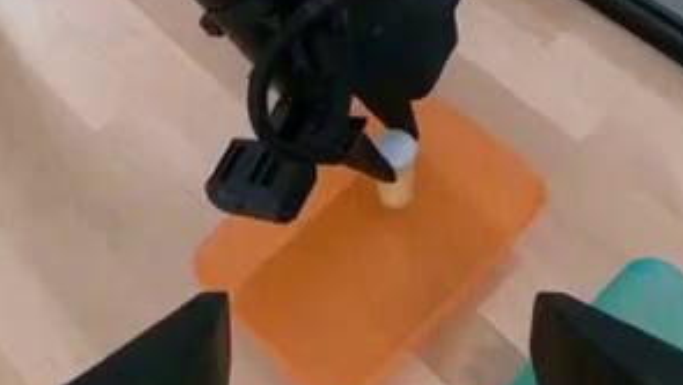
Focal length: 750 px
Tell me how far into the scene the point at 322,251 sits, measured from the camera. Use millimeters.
503 millimeters.
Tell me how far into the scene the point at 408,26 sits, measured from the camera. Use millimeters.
333 millimeters.
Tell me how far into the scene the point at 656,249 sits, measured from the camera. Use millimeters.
490 millimeters.
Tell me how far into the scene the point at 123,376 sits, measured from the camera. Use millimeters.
75 millimeters.
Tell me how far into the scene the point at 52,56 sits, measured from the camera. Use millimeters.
596 millimeters.
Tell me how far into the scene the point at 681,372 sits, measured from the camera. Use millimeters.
81 millimeters.
